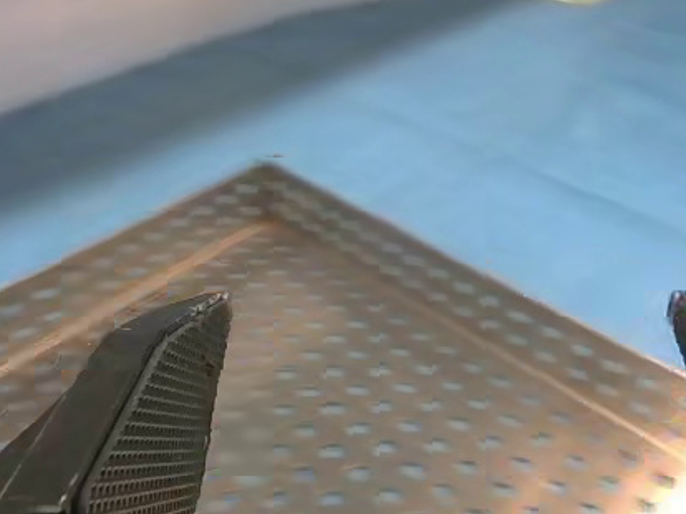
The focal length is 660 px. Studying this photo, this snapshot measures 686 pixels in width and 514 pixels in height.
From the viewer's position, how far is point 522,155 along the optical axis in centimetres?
44.9

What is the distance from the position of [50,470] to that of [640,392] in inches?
9.66

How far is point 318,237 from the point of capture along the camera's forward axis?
14.13 inches

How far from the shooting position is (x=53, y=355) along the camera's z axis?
310 mm

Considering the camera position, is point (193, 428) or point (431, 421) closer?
point (193, 428)

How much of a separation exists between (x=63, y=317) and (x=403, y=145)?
0.251m

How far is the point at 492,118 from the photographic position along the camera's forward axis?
49.1 cm

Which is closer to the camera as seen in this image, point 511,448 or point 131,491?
point 131,491

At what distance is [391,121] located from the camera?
492 mm

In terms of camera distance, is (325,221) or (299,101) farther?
(299,101)

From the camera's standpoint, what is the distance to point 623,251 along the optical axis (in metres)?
0.365

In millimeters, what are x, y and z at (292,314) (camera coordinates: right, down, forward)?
(-25, 28, 325)

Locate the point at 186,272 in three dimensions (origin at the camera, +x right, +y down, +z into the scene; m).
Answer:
(-0.083, 0.008, 0.353)

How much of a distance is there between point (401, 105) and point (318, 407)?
300mm

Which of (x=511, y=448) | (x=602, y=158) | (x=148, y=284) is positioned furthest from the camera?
(x=602, y=158)

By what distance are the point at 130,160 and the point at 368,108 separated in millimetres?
181

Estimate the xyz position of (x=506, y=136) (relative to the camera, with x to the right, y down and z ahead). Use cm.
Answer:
(11.7, -8.7, 46.9)

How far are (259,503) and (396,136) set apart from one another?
0.966 feet

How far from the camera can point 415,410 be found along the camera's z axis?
275mm

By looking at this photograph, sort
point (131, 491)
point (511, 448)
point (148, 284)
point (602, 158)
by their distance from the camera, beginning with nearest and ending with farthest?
point (131, 491) → point (511, 448) → point (148, 284) → point (602, 158)

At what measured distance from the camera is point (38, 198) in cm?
42.7

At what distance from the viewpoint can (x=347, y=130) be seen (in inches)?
18.97

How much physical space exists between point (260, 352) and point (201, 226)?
9.1 cm
